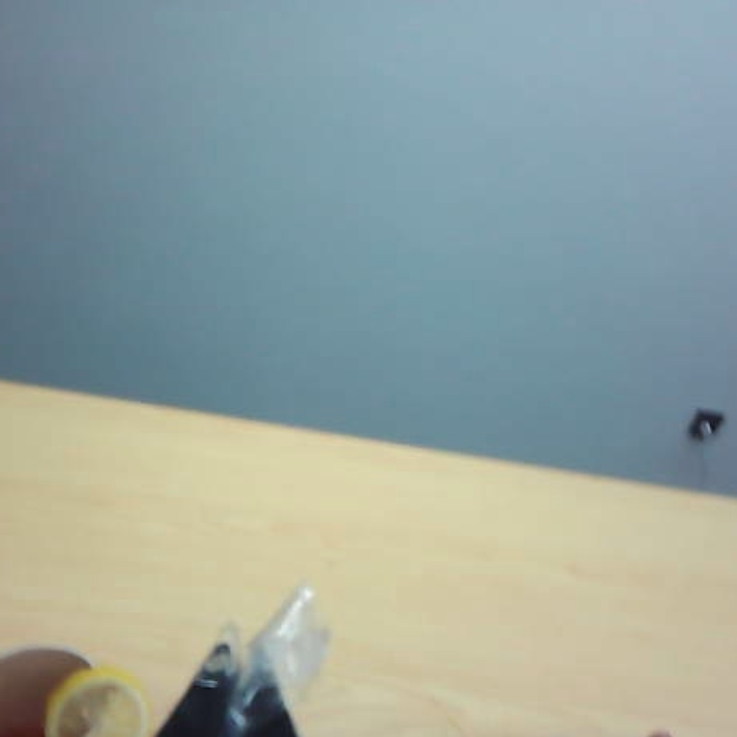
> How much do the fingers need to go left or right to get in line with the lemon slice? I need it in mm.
Should be 99mm left.
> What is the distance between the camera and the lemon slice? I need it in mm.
373mm from the camera.
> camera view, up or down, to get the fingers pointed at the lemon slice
Shift down.
